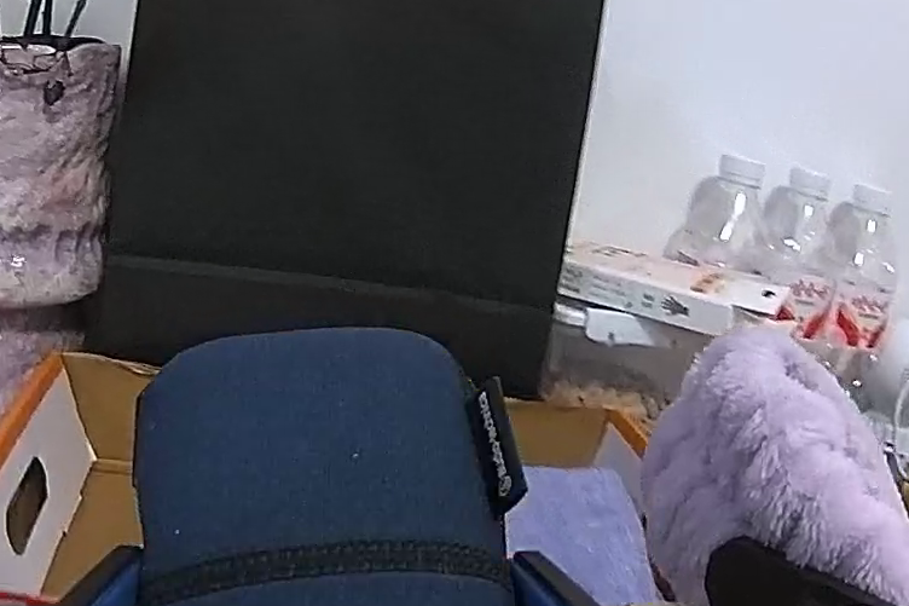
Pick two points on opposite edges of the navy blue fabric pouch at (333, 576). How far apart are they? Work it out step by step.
Physical span ~ 5.7 cm
Endpoints: (139, 581), (509, 572)
Span in the image = sqrt((509 - 139)**2 + (581 - 572)**2) = 370 px
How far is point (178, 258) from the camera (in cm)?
48.9
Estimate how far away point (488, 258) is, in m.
0.49
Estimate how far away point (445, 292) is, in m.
0.50
